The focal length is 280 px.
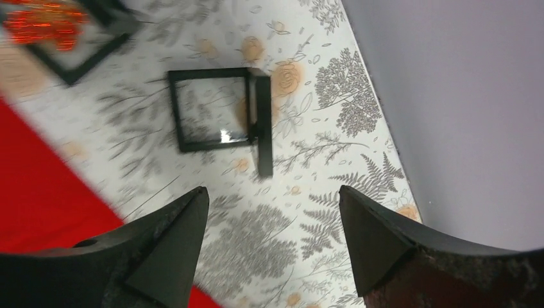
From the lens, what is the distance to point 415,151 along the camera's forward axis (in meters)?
0.312

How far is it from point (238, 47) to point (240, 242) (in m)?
0.198

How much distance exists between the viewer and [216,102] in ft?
0.790

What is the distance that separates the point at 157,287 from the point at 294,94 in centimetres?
20.6

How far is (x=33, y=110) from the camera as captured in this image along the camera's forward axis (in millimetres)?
209

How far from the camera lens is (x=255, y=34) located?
0.756 ft

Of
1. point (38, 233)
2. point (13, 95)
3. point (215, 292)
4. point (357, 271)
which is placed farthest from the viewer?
point (215, 292)

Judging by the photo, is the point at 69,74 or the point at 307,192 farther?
the point at 307,192

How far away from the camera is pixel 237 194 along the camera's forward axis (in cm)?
28.0

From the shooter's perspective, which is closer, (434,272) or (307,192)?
(434,272)

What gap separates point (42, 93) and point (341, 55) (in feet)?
0.808

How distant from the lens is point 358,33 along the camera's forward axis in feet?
0.829

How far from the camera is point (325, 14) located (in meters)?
0.238

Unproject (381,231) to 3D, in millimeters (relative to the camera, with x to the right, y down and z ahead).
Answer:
(35, 24, 90)

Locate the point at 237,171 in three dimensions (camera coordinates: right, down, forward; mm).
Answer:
(-36, 14, 271)

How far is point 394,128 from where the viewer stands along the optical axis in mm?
301

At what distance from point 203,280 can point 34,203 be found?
175 mm
